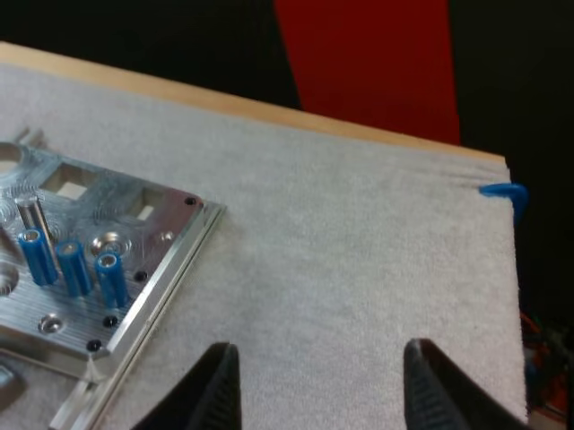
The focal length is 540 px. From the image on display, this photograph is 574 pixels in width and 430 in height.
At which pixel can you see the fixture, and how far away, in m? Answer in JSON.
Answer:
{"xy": [99, 260], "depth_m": 0.395}

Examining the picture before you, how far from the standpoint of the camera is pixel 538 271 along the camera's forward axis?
48.24 inches

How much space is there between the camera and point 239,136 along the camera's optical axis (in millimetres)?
678

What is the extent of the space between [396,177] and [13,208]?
0.408 m

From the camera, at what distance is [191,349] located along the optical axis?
468 mm

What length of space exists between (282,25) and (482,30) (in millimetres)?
338

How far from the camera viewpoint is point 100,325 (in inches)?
16.16

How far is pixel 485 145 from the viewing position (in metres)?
1.046

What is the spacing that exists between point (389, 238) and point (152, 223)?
0.247 m

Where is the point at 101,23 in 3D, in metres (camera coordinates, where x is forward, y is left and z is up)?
(1.077, 0.376, 0.392)

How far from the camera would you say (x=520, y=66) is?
3.019 feet

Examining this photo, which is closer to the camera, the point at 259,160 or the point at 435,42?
the point at 259,160

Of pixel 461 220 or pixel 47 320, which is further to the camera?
pixel 461 220

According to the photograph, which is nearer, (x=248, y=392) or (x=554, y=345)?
(x=248, y=392)

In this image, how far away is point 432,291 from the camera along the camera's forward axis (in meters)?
0.538

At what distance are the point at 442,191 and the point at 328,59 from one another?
0.458 meters

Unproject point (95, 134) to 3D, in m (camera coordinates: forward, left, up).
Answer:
(0.651, 0.235, 0.106)

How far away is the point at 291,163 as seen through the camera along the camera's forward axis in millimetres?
653
